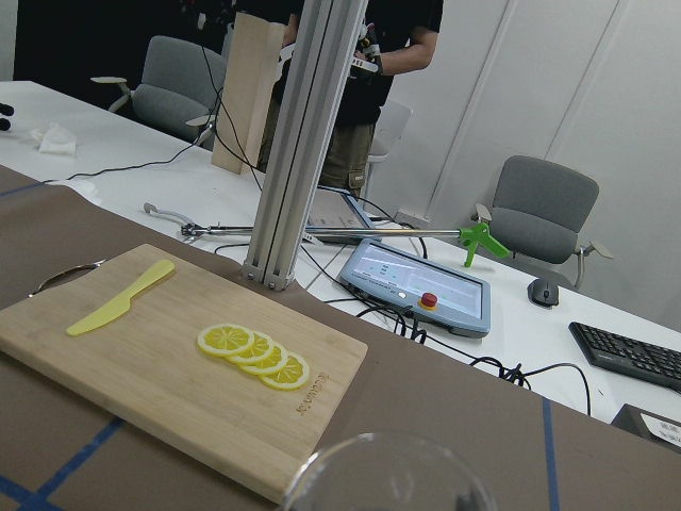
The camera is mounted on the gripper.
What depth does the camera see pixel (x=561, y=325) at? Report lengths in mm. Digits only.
1075
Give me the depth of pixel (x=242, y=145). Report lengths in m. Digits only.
1.311
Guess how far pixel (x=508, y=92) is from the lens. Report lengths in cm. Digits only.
226.5
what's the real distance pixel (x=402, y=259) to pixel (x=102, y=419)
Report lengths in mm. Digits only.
747
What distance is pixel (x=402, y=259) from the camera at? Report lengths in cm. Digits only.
107.5
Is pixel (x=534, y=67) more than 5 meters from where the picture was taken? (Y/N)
N
